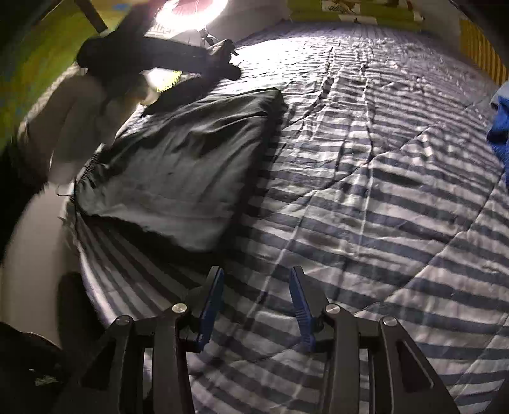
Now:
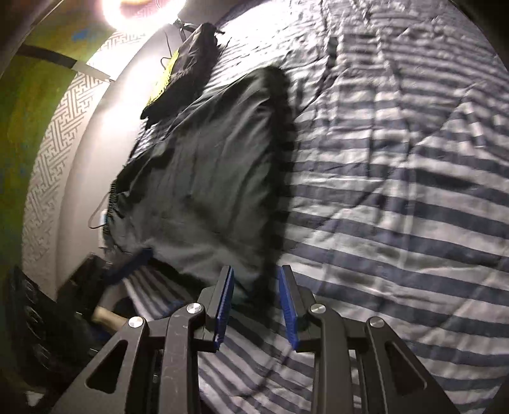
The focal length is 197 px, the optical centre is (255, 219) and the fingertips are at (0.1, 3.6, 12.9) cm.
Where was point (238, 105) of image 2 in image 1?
[237, 112]
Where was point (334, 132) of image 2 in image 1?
[314, 140]
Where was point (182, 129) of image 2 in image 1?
[179, 120]
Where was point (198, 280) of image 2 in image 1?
[162, 237]
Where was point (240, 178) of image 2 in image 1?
[226, 164]
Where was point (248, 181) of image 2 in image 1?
[232, 167]
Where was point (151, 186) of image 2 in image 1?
[134, 162]
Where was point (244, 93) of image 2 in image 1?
[245, 104]
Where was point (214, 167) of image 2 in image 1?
[203, 153]
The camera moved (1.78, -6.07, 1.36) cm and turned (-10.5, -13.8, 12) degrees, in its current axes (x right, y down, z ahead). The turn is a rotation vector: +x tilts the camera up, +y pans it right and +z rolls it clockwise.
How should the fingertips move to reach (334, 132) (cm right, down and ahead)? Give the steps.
Match in image 1: (314, 140)
Lens distortion: large, but it has little effect on this depth
Without the rotation = (314, 140) rotated by (10.5, 13.8, -12) degrees = (354, 64)
Parallax in y = 64 - 132 = -68 px
Pixels from centre = 64 - 219 = -155 px
Depth = (focal length * move down - pixels from centre * move ahead) / parallax = (197 * (-6.07) - (-155) * 1.36) / (-68) = (-1195.79 - (-210.8)) / (-68) = -984.99 / (-68) = 14.5 cm
Right of the camera: about 6.6 cm
Down from the camera: about -7.3 cm
Offset = (right, down, depth) - fingertips = (6.6, -7.3, 14.5) - (0.1, 3.6, 12.9) = (6.5, -10.9, 1.6) cm
If I closed now, would that point be between the fingertips? no
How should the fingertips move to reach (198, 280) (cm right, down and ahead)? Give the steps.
Match in image 1: (162, 237)
Lens distortion: small
Without the rotation = (162, 237) rotated by (10.5, 13.8, -12) degrees = (217, 214)
Parallax in y = 214 - 280 = -66 px
Pixels from centre = 214 - 219 = -5 px
Depth = (focal length * move down - pixels from centre * move ahead) / parallax = (197 * (-6.07) - (-5) * 1.36) / (-66) = (-1195.79 - (-6.8)) / (-66) = -1188.99 / (-66) = 18.0 cm
Right of the camera: about -5.5 cm
Down from the camera: about 6.0 cm
Offset = (right, down, depth) - fingertips = (-5.5, 6.0, 18.0) - (0.1, 3.6, 12.9) = (-5.6, 2.4, 5.1) cm
If I closed now, would that point be between the fingertips? no
